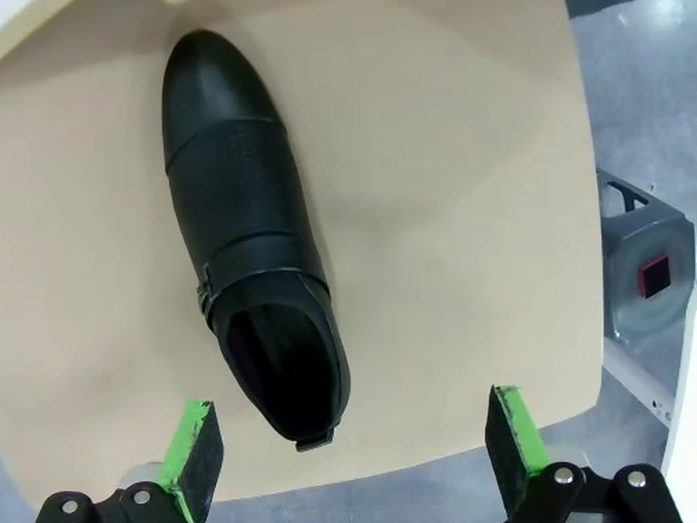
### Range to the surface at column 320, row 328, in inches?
11.1 in

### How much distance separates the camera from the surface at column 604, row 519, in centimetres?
8.3 cm

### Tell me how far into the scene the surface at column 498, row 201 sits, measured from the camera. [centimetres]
36.6 cm

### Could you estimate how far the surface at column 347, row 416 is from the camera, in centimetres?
40.8 cm

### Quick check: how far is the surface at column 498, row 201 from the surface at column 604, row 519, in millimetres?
305 mm

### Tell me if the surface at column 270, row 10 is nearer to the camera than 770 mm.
yes

